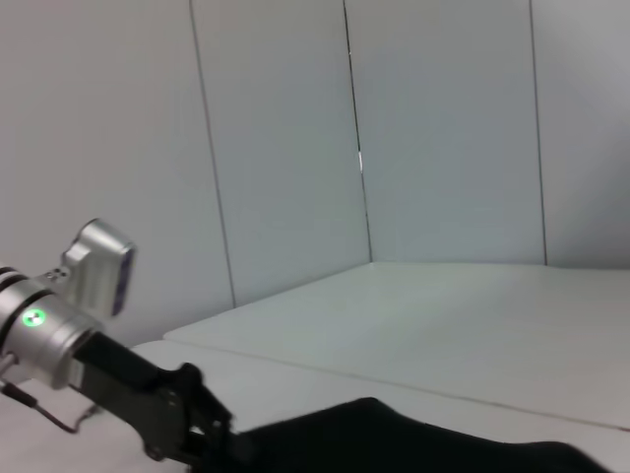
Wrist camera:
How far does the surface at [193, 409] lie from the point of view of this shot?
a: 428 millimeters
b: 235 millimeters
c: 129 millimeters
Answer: a
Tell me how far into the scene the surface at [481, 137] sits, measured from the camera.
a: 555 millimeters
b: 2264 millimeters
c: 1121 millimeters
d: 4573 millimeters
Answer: c
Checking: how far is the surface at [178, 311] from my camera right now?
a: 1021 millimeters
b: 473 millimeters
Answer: a
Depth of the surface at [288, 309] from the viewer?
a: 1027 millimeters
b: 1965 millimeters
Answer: a
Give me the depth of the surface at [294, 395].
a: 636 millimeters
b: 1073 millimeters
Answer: a
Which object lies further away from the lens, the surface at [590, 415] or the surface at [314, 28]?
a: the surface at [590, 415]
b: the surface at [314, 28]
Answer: b
